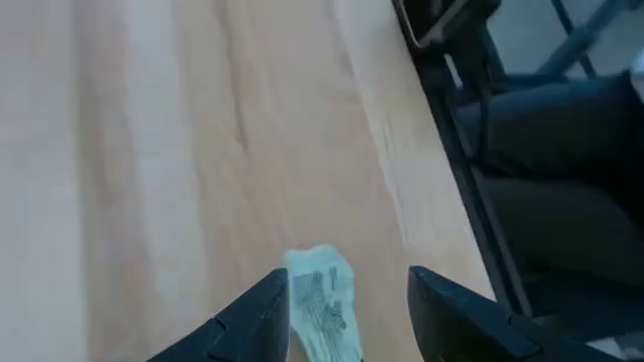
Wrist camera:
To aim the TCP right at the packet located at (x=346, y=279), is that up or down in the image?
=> down
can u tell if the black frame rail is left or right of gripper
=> right
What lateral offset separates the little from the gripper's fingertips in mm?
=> left by 4
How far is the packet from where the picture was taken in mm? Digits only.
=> 176
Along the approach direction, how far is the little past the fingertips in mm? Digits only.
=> 45
